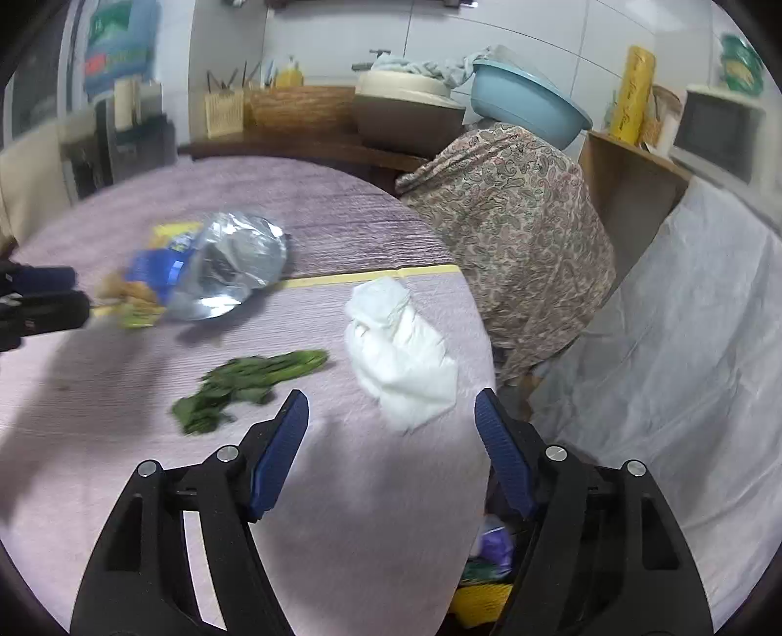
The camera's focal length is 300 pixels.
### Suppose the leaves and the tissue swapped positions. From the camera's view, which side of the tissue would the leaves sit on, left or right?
right

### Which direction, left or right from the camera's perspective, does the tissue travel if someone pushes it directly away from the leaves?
right

